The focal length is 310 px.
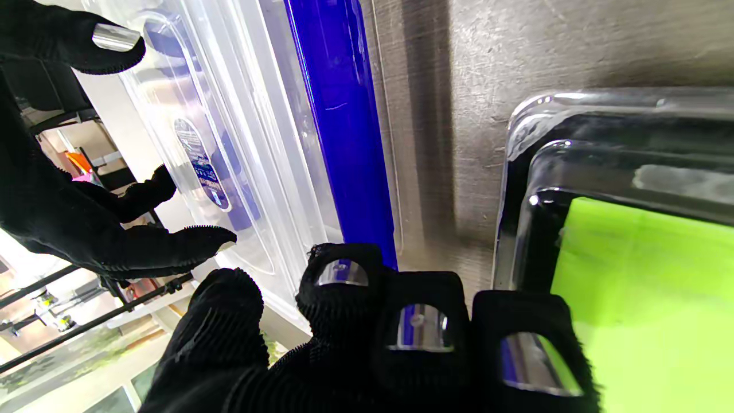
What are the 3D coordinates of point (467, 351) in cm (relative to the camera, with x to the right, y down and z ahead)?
(2.9, 3.5, 8.3)

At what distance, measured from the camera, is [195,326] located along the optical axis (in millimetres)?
100

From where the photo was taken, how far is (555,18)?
9.7 cm

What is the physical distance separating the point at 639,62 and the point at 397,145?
97 mm

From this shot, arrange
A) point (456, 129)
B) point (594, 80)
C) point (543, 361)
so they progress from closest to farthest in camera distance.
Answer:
point (543, 361), point (594, 80), point (456, 129)

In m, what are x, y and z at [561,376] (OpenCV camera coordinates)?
(0.047, 0.036, 0.072)

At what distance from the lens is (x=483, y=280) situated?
169 millimetres

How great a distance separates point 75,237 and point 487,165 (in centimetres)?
19.3

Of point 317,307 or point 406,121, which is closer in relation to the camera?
point 317,307

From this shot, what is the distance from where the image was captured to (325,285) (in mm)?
93

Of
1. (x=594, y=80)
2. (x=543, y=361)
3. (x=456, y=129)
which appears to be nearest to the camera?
(x=543, y=361)

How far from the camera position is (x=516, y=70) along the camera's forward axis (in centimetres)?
11.1

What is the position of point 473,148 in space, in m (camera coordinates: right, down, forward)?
(0.050, -0.031, 0.137)

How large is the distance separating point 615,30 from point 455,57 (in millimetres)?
51

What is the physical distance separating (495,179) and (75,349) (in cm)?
97.8

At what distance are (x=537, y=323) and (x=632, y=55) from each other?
0.081 metres

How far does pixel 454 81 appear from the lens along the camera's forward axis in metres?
0.128

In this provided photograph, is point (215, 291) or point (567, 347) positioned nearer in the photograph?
point (567, 347)

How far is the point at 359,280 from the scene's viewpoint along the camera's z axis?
0.313 feet

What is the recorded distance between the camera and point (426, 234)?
0.598 feet

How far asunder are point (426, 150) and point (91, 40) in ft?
0.498

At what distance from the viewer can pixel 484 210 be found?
14.7 cm

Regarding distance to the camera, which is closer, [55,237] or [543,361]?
[543,361]
